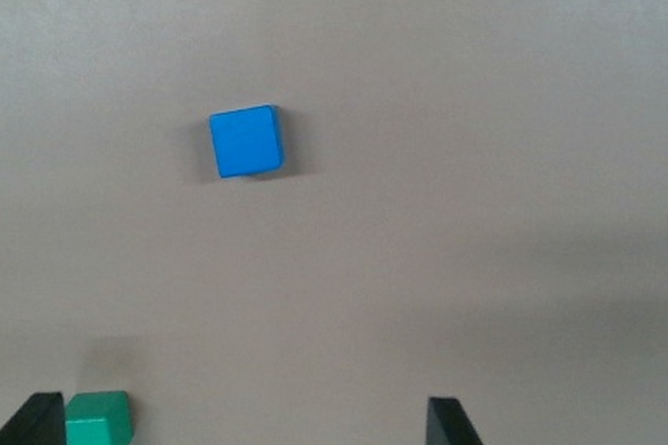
> Rotating the picture 90 degrees counterclockwise, which would sit farther right, the green cube at [100, 425] or the blue block at [245, 134]?
The green cube
> Would light from a torch held at the blue block at [245, 134] have to travel right or left across the picture to reach the green cube at [100, 425]?
Left
> If the green cube at [100, 425] should be pushed away from the blue block at [245, 134], do the fingers go on its left or right side in the camera image?
Right
